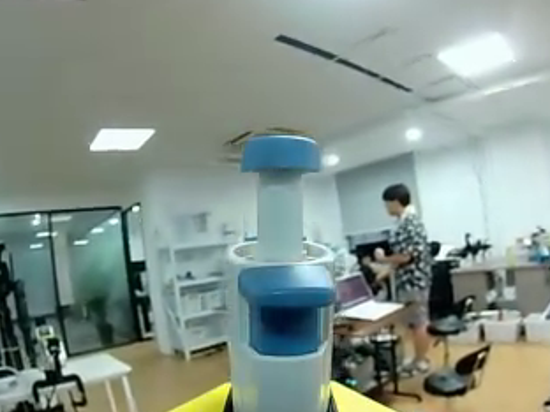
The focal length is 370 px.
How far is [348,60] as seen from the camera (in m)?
2.798

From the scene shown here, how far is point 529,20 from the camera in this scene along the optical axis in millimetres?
2061

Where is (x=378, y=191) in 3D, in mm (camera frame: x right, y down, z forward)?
(1742, -272, 6192)

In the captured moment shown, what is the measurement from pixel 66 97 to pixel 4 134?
0.927 m

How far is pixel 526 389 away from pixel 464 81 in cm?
285.3

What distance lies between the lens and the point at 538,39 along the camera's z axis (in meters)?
2.302

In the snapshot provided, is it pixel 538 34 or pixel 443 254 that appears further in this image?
pixel 443 254

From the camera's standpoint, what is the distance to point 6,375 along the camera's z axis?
133.2 centimetres

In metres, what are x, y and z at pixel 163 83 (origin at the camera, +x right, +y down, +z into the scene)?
(-0.868, -0.975, 2.742)

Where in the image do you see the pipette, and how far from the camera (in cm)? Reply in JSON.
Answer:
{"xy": [281, 388], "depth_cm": 7.2}

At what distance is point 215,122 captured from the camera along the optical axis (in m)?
3.775

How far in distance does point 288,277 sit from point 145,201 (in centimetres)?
520.9

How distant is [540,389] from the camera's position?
6.253 ft

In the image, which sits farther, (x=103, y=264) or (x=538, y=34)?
(x=103, y=264)

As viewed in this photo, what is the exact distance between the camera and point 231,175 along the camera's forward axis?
5622mm

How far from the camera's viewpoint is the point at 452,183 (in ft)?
17.038

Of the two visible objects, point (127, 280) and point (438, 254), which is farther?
point (127, 280)

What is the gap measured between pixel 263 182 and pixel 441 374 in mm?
2267
